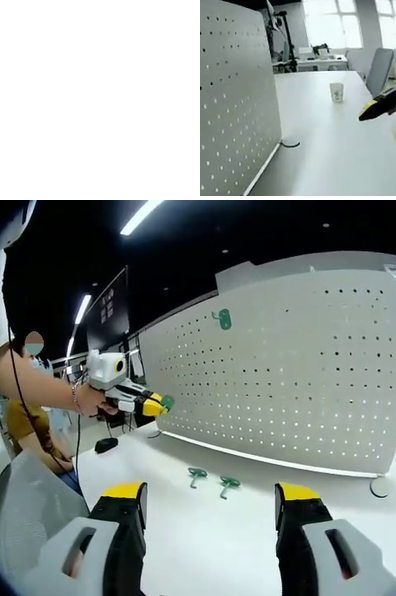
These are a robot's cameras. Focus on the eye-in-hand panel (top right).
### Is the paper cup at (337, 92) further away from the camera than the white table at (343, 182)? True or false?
True

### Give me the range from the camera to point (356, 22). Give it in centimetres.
Around 527.9 cm.

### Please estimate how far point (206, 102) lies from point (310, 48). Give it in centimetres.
About 406.9 cm apart.

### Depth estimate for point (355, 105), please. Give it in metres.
About 0.853 m.

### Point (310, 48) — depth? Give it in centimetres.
Around 414.0 cm.

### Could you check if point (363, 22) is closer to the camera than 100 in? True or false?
False

